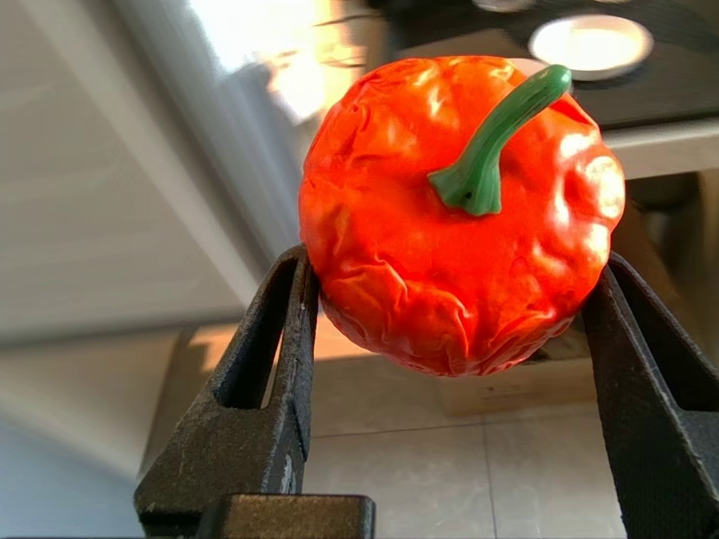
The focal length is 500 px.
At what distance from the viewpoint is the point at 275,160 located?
0.425 metres

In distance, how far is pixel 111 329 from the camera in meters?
0.517

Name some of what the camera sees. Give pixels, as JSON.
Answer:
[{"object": "dark tray", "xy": [688, 62]}]

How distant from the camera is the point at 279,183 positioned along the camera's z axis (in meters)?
0.431

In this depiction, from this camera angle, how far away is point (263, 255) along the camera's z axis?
460mm

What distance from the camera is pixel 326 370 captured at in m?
1.308
